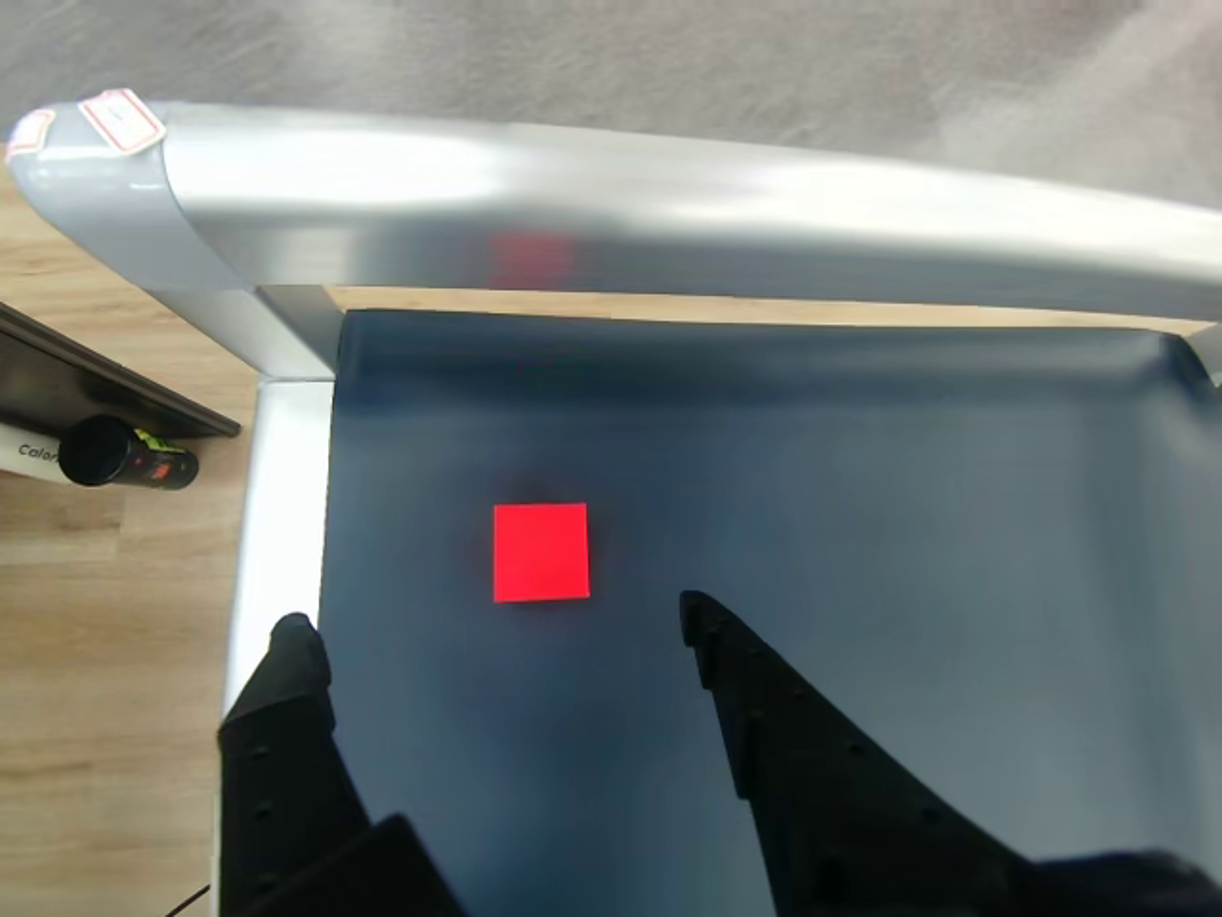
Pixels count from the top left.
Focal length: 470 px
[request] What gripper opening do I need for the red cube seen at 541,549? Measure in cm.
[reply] About 2.9cm
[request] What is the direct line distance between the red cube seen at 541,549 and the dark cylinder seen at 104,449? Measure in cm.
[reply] About 92.8cm
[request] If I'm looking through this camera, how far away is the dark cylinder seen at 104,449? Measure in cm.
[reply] About 71.1cm
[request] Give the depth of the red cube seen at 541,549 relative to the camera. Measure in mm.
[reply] About 150mm
